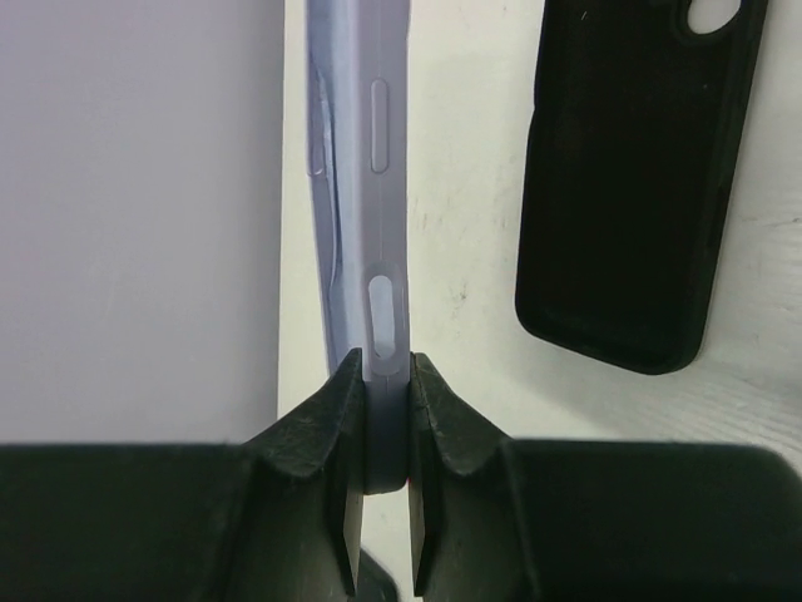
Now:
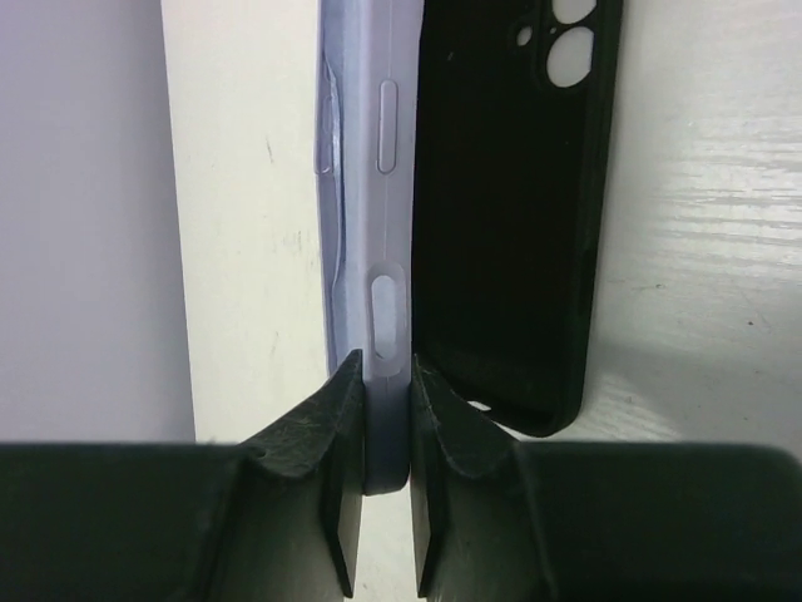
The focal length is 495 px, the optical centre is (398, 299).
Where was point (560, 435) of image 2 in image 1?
[674, 375]
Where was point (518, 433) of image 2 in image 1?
[628, 371]
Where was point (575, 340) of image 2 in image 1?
[700, 279]
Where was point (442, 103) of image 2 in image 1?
[573, 60]
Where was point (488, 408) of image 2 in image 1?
[596, 350]
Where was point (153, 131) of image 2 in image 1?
[266, 115]
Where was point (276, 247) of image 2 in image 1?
hidden
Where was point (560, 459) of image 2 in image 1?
on the gripper
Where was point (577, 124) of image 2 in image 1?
[717, 67]
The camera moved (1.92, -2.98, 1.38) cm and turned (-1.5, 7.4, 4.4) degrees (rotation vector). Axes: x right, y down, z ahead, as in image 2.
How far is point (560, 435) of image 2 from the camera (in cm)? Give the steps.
Same point in image 1: (674, 375)
Lens distortion: small
Without the rotation = (674, 375) rotated by (1.5, -7.4, -4.4) degrees = (599, 340)
Shift in y = 340 - 435 = -95 px
Pixels from centre = 340 - 299 = 41 px
Depth = (focal length × move down - pixels from centre × move ahead) / shift = (495 × (-2.98) - 41 × 1.38) / (-95) = (-1475.1 - 56.58) / (-95) = -1531.68 / (-95) = 16.1 cm
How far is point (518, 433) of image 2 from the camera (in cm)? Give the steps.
Same point in image 1: (628, 371)
Lens distortion: small
Without the rotation = (628, 371) rotated by (1.5, -7.4, -4.4) degrees = (558, 340)
Shift in y = 340 - 433 = -93 px
Pixels from centre = 340 - 299 = 41 px
Depth = (focal length × move down - pixels from centre × move ahead) / shift = (495 × (-2.98) - 41 × 1.38) / (-93) = (-1475.1 - 56.58) / (-93) = -1531.68 / (-93) = 16.5 cm
